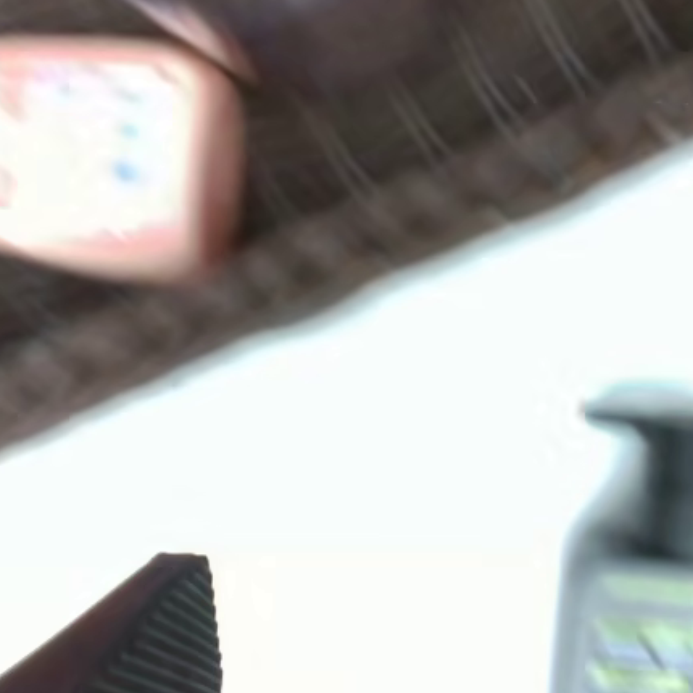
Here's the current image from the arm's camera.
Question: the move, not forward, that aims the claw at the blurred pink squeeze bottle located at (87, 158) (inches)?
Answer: 3.4 in left, 1.2 in up

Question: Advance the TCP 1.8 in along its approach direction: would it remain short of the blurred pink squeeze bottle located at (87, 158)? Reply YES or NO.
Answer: YES

